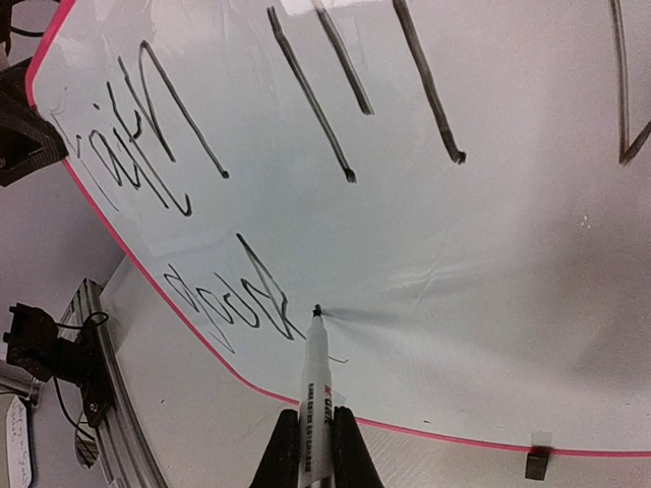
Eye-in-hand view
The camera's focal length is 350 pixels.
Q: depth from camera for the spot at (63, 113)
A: 0.129 meters
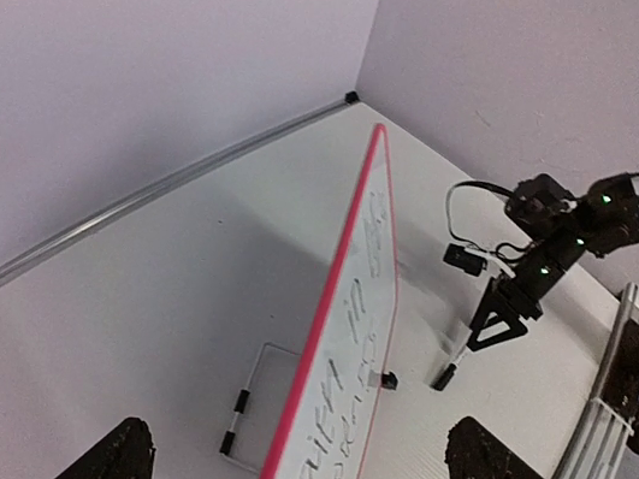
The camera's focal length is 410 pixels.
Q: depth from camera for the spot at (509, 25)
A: 0.616 meters
